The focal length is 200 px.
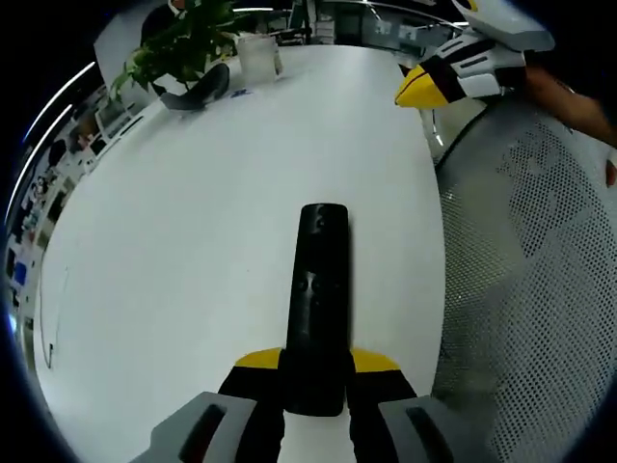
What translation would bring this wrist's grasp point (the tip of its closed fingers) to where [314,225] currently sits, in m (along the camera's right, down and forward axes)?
(0.000, -0.065, 0.012)

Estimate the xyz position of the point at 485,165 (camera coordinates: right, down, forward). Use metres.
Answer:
(0.159, -0.077, 0.134)

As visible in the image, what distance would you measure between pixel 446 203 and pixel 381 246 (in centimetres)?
9.4

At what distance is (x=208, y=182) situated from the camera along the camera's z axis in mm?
205

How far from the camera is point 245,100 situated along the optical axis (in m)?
0.31

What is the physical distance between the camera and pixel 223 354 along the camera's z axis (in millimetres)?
124

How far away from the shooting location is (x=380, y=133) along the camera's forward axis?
9.25 inches

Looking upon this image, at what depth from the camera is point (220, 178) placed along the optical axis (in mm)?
206

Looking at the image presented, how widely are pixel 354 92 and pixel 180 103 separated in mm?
357

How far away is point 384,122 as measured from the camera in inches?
9.84

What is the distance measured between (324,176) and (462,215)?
143 mm

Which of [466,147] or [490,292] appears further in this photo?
[466,147]

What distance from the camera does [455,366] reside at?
109 millimetres

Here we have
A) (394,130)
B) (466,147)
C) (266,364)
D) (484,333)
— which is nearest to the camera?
(266,364)

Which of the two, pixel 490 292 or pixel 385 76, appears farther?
pixel 385 76

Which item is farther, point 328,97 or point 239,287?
point 328,97

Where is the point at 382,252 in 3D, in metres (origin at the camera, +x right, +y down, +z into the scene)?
(0.051, 0.005, 0.157)

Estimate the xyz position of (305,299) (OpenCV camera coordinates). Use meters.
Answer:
(-0.008, 0.031, 0.116)

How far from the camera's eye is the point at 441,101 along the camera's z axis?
4.42 inches

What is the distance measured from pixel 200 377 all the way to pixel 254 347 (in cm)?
5.6

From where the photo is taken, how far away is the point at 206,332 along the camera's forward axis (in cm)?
13.2

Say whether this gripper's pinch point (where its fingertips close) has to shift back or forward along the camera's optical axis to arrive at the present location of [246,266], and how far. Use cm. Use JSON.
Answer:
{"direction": "forward", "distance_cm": 3.2}

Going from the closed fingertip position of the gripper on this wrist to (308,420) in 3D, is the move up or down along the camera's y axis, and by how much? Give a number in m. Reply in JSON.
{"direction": "down", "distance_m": 0.066}

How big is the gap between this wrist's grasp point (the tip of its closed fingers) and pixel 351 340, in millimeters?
29

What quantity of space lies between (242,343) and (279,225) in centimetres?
10.1

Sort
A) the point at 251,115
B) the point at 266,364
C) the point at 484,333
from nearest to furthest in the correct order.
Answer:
1. the point at 266,364
2. the point at 484,333
3. the point at 251,115

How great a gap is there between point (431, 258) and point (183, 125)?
473mm
